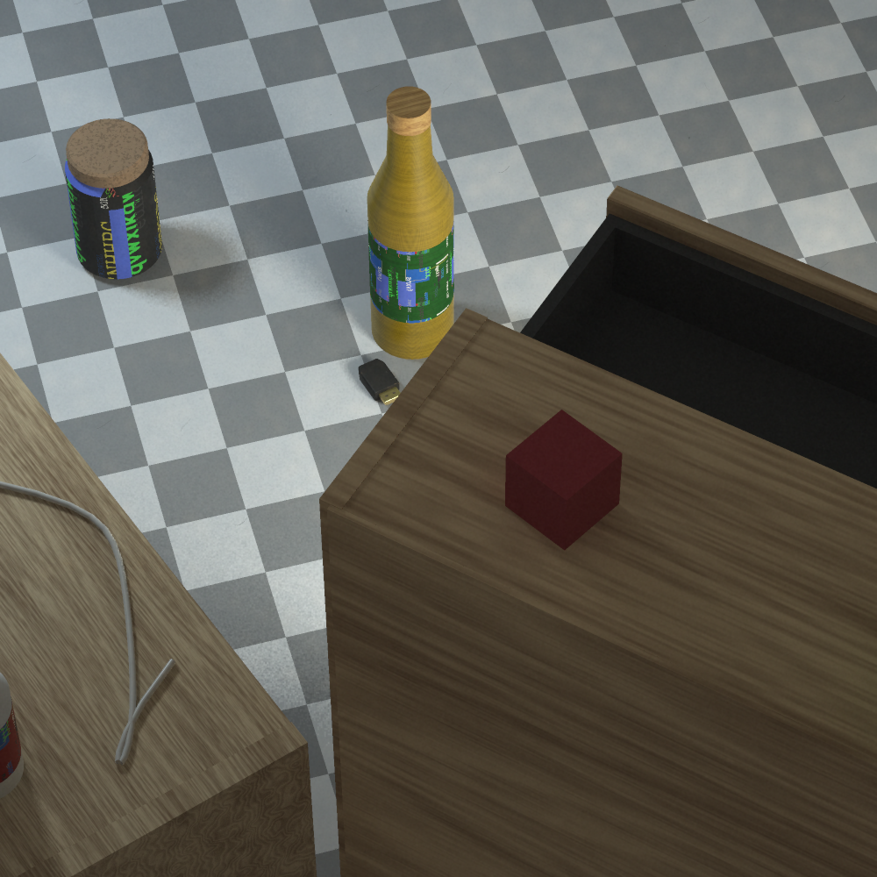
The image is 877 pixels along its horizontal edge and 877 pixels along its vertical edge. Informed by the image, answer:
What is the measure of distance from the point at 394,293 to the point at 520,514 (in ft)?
2.015

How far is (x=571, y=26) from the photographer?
2.503 metres

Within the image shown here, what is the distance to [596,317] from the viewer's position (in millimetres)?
1840

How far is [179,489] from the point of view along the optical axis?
2216 mm

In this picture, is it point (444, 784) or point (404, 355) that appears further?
point (404, 355)

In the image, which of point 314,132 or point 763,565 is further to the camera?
point 314,132

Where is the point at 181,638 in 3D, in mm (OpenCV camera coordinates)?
(-152, 118, 1882)

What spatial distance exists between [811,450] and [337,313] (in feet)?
2.023

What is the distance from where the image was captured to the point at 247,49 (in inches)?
98.01

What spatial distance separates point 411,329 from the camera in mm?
2263

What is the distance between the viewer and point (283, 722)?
1.844 m

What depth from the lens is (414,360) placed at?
2289mm

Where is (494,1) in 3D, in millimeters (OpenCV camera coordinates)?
(44, -347, 2522)

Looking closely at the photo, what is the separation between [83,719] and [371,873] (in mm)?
205

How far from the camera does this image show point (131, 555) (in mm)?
1920

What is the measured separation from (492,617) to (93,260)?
77.1 cm

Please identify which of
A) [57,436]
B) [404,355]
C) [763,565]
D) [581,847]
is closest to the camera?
[763,565]
